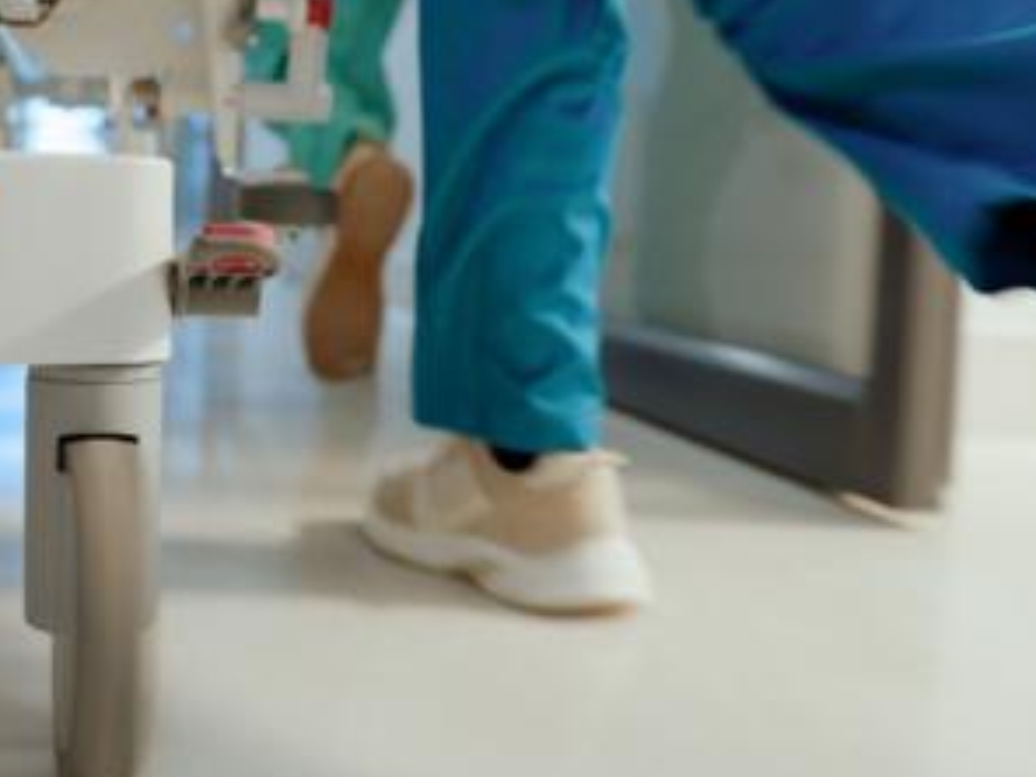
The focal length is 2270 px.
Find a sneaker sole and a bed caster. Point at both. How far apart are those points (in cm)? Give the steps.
Sneaker sole: at (526, 572), depth: about 158.3 cm
Bed caster: at (96, 561), depth: about 117.4 cm
Difference in the image plane: about 27.6 cm
Depth difference = 158.3 - 117.4 = 40.9 cm
Distance = sqrt(difference in the image plane^2 + depth difference^2) = sqrt(27.6^2 + 40.9^2) = 49.3 cm
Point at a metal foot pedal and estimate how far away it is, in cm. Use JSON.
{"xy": [225, 271], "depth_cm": 116.7}
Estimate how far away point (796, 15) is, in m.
1.287
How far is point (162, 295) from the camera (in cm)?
117.5
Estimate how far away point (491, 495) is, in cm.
163.7
